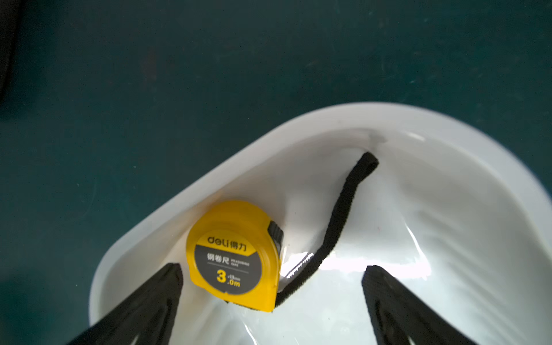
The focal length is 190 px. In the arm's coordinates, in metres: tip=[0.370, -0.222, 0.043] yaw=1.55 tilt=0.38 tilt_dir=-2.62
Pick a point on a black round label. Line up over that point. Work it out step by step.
Black round label: at (231, 271)
Spot straight below the gripper: (276, 266)
Error right in the image ≈ -0.025 m
Error up in the image ≈ -0.005 m
Image right, in the arm's axes = (cos(yaw), sin(yaw)) = (cos(1.55), sin(1.55)) = (0.021, 1.000)
Image up, in the arm's axes = (-sin(yaw), cos(yaw)) = (-1.000, 0.021)
Move = error right × image right + error up × image up = -0.025 × (0.021, 1.000) + (-0.005) × (-1.000, 0.021) = (0.004, -0.025) m
New position = tip + move = (0.370, -0.222) + (0.004, -0.025) = (0.374, -0.247) m
Length of the move = √(0.004² + (-0.025)²) = 0.025 m
Lined up before the move (within 0.02 m)? 0.025 ≥ 0.02, so no
